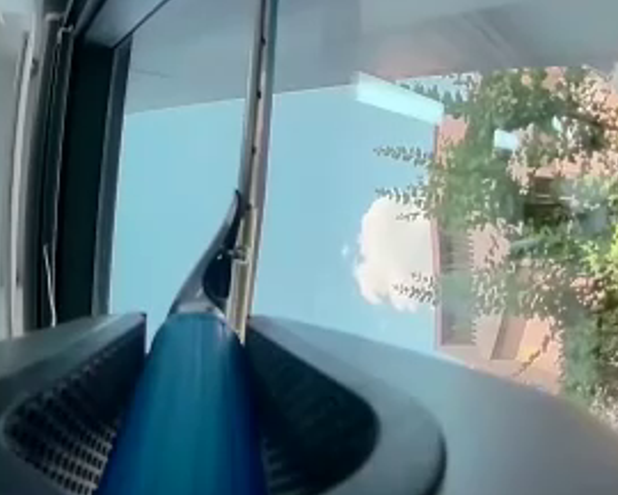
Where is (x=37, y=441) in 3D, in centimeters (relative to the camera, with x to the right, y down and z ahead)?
(-4.9, 4.2, 5.4)

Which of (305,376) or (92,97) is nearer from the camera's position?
(305,376)

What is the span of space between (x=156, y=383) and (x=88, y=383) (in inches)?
0.79

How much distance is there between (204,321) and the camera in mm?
109

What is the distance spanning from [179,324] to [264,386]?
32 mm

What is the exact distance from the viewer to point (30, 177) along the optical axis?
360mm

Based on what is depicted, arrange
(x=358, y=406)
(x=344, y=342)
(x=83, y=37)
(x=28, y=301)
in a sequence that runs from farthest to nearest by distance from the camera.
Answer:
(x=28, y=301) → (x=83, y=37) → (x=344, y=342) → (x=358, y=406)

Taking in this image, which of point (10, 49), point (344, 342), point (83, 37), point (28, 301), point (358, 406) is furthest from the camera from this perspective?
point (10, 49)

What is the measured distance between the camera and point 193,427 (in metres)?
0.078

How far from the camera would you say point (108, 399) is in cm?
8.0

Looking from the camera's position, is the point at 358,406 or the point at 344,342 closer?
the point at 358,406

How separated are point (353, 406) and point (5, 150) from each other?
3.872 ft

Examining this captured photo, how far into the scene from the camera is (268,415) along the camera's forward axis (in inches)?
3.72

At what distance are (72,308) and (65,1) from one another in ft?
1.441

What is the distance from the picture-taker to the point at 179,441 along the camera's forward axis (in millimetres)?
74

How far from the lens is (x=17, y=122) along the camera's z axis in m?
0.468

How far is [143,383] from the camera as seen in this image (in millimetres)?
89

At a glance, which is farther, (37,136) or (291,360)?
(37,136)

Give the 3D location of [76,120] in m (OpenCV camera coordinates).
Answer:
(-0.311, -0.162, 0.376)

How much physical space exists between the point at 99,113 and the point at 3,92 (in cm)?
72.2

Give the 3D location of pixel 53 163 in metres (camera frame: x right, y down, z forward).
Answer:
(-0.324, -0.094, 0.357)

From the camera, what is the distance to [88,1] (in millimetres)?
236

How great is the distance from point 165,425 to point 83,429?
19 millimetres
